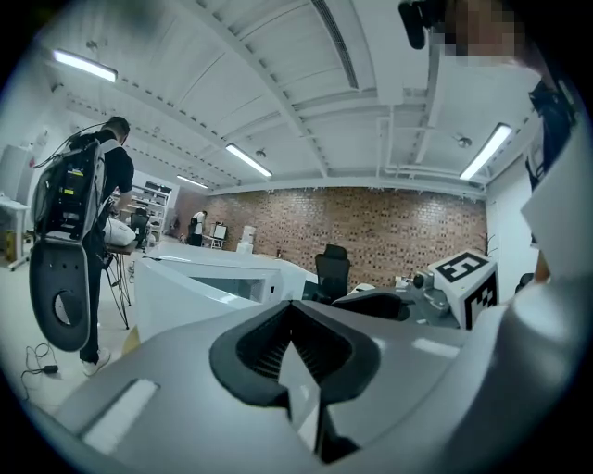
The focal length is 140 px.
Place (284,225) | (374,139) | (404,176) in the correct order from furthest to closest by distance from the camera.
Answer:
(284,225), (404,176), (374,139)

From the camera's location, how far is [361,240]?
2549mm

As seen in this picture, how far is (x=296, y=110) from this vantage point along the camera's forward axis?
164.0 centimetres

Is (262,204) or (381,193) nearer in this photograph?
(381,193)

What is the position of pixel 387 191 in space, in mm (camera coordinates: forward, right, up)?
(2412, 1850, 867)

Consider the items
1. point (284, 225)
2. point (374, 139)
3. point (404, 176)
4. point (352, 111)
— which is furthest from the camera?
point (284, 225)

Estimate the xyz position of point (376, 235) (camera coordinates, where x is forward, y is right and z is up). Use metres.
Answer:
(2.420, 1.551, -0.016)

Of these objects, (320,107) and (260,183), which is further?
(260,183)

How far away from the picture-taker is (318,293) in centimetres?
137.7

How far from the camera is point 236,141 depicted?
2.50m

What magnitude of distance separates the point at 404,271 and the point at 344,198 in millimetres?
1853

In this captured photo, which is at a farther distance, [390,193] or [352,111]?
[390,193]

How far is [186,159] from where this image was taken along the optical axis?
3064 mm

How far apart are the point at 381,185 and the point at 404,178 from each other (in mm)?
492

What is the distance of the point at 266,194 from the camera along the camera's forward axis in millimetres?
3913

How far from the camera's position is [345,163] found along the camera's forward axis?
8.818 feet

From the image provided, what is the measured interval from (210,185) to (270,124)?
4008mm

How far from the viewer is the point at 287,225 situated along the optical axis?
3.40 m

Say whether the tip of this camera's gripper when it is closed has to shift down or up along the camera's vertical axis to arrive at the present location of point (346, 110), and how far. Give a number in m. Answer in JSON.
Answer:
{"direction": "up", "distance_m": 1.785}

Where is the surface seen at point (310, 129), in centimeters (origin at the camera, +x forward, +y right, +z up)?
(197.5, 27.1, 174.1)

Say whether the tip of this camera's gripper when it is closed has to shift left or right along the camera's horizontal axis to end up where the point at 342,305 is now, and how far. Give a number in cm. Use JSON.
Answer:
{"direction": "right", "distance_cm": 5.9}

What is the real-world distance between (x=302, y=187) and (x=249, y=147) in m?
1.53

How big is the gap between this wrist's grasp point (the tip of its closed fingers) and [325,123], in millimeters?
2500

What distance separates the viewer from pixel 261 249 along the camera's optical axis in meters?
3.67

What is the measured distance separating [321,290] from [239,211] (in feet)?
12.41

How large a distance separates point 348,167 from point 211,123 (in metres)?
2.90

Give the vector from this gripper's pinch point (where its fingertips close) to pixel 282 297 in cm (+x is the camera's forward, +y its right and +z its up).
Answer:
(28.6, -4.5, -13.5)
